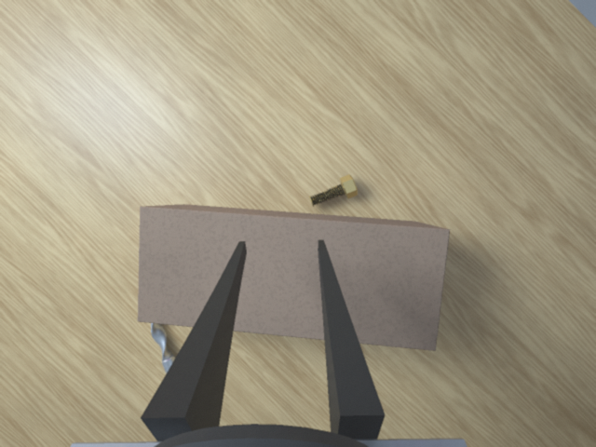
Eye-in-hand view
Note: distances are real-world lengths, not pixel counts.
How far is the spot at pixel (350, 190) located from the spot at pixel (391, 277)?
8 centimetres
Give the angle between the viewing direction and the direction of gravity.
6 deg
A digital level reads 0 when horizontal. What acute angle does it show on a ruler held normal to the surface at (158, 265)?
90 deg
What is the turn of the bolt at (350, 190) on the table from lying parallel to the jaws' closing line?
21 deg
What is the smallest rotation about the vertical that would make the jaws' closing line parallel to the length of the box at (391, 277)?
5 deg
